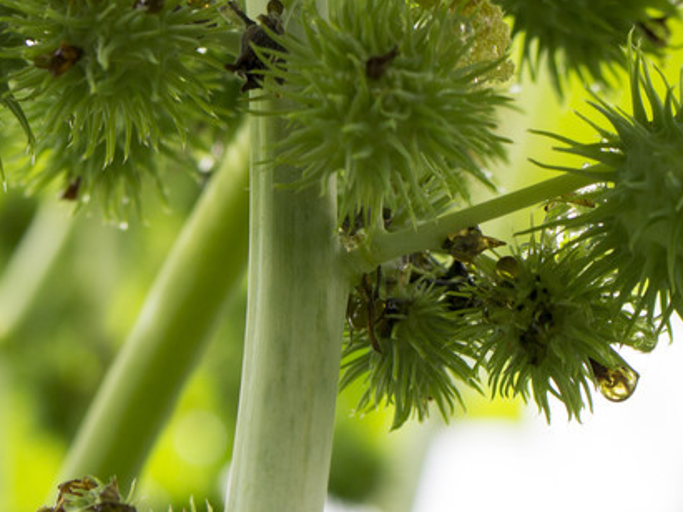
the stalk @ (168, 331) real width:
0.8cm.
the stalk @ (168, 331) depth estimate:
23.0cm.
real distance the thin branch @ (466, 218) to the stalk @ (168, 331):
5.9cm.
